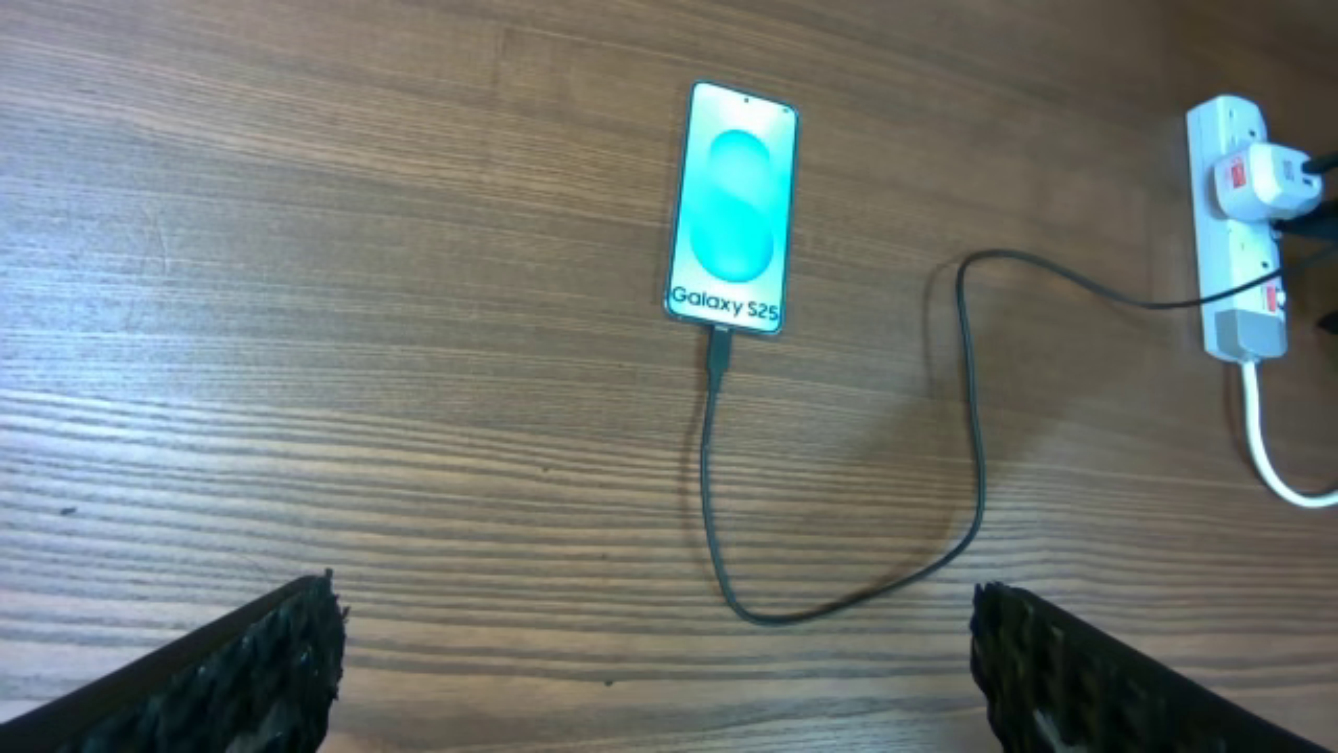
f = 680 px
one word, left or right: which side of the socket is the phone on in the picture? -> left
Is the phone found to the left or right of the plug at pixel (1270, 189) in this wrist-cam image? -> left
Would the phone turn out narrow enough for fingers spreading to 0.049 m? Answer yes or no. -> no
